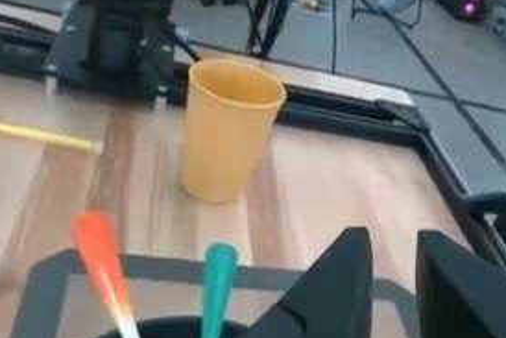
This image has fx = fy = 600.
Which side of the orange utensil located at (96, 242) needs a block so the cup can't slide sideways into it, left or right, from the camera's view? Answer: Right.
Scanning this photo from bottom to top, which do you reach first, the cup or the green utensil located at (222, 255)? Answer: The green utensil.
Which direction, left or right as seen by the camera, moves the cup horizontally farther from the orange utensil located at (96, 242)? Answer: Right.
